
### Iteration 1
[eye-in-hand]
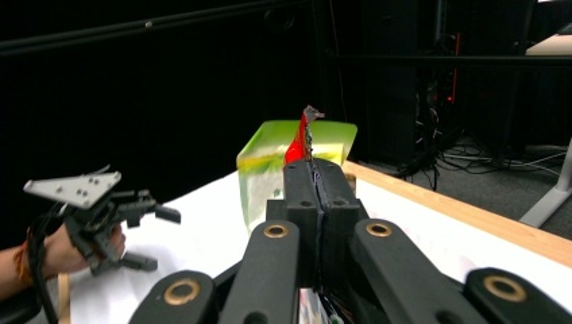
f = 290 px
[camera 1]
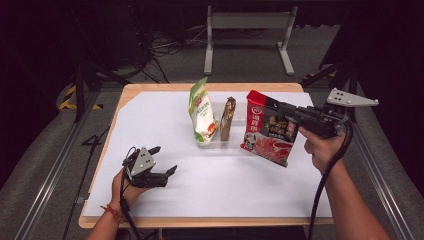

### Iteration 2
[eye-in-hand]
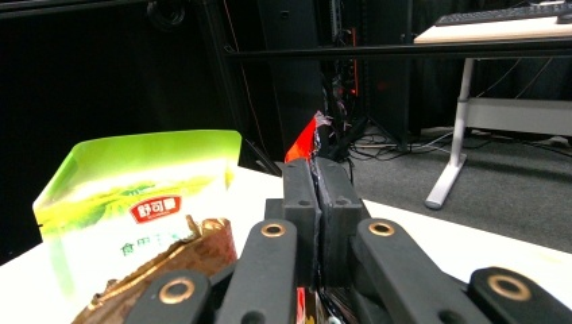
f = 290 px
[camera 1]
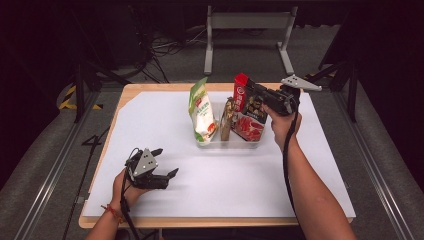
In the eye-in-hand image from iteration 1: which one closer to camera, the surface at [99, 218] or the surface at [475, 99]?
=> surface at [99, 218]
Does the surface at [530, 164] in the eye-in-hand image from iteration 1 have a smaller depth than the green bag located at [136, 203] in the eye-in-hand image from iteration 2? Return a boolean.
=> false
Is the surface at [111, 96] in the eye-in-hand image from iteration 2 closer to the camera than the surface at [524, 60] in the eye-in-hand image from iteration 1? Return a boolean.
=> false
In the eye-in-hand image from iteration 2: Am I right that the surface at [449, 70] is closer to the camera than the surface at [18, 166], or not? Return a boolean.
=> false
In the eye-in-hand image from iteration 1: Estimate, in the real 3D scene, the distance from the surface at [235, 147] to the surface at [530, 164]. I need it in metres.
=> 1.58
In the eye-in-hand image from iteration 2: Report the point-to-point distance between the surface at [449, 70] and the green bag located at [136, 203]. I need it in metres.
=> 1.88
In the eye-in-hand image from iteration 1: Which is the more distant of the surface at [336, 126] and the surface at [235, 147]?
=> surface at [235, 147]
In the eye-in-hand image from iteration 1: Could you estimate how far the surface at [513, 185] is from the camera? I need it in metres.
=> 1.49
